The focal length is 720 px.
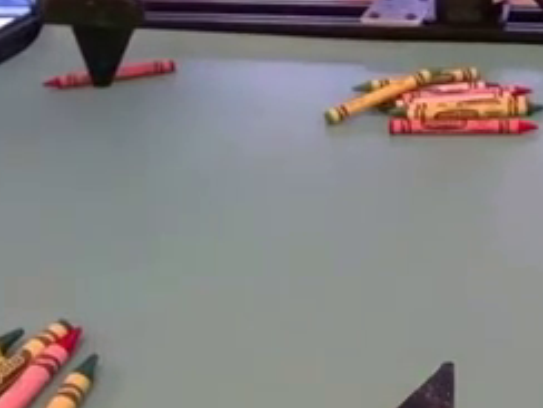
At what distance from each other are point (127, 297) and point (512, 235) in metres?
0.179

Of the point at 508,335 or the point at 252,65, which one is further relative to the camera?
the point at 252,65

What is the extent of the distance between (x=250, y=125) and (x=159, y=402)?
0.237 meters

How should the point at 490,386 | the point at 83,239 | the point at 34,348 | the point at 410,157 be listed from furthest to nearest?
the point at 410,157 > the point at 83,239 > the point at 34,348 > the point at 490,386

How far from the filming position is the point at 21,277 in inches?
14.23

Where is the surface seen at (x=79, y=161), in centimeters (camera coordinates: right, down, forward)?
(-10.8, -2.4, 46.1)

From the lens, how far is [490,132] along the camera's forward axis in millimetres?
429

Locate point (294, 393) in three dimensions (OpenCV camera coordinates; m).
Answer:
(0.009, 0.070, 0.268)

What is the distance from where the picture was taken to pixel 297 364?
0.922ft

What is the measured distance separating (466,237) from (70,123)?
28.4 cm

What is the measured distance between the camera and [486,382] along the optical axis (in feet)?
0.838

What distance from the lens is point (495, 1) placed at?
553 mm

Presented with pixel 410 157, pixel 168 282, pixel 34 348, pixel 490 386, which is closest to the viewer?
pixel 490 386

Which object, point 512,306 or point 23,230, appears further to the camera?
point 23,230

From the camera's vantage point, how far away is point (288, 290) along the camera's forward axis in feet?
1.061

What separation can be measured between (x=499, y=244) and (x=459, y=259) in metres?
0.023

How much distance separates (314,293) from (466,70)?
26.4 cm

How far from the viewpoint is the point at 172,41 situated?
2.081 ft

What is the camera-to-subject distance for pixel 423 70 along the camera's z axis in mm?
530

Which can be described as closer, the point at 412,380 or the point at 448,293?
the point at 412,380

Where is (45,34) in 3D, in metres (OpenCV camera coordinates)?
(-0.184, -0.141, 0.679)

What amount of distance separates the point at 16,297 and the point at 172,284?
0.221 ft

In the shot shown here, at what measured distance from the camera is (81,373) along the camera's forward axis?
287 mm
